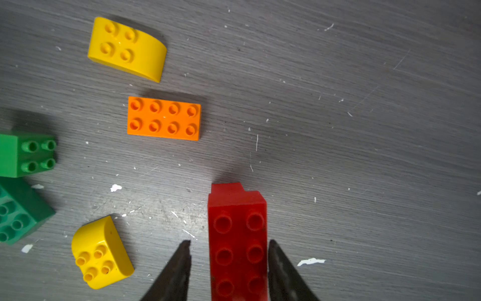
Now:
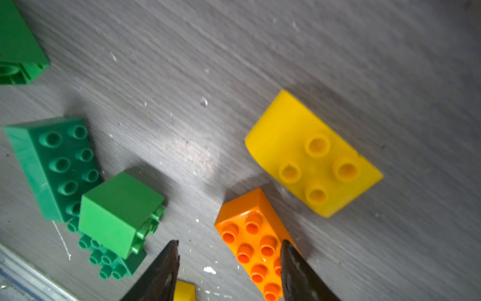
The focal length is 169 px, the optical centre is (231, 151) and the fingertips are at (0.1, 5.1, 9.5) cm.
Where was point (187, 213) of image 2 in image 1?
[76, 141]
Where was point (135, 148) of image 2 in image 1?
[17, 104]
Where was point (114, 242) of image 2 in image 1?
[2, 164]
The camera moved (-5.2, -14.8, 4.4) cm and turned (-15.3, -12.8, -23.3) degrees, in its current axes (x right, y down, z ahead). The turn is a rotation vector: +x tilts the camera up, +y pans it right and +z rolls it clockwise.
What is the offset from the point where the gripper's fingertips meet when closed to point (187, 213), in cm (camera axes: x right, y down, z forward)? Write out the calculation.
Same point in image 1: (76, 141)
Lens distortion: small
Without the rotation = (76, 141) rotated by (15.3, 12.8, 23.3) degrees = (147, 49)
Parallax in y = 49 - 213 = -164 px
Pixels from centre = 49 - 151 = -102 px
Depth = (focal length * move down - pixels from centre * move ahead) / parallax = (169 * (-14.8) - (-102) * 4.4) / (-164) = (-2501.2 - (-448.8)) / (-164) = -2052.4 / (-164) = 12.5 cm
Right of the camera: about -3.3 cm
Down from the camera: about 4.3 cm
From the fingertips = (right, down, depth) - fingertips = (-3.3, 4.3, 12.5) - (0.1, 5.1, 9.5) = (-3.4, -0.8, 3.0) cm
If I closed now, would that point be between the fingertips? no
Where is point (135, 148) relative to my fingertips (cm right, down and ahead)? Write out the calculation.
Same point in image 1: (17, 104)
Lens distortion: small
Without the rotation = (17, 104) rotated by (15.3, 12.8, 23.3) degrees = (109, -6)
Parallax in y = -6 - 148 = -154 px
Pixels from centre = -6 - 151 = -157 px
Depth = (focal length * move down - pixels from centre * move ahead) / parallax = (169 * (-14.8) - (-157) * 4.4) / (-154) = (-2501.2 - (-690.8)) / (-154) = -1810.4 / (-154) = 11.8 cm
Right of the camera = (x - centre x) * depth / focal length = (135 - 231) * 11.8 / 169 = -6.7 cm
Down from the camera = (y - centre y) * depth / focal length = (148 - 151) * 11.8 / 169 = -0.2 cm
From the fingertips = (right, down, depth) - fingertips = (-6.7, -0.2, 11.8) - (0.1, 5.1, 9.5) = (-6.8, -5.3, 2.3) cm
If I closed now, would that point be between the fingertips? no
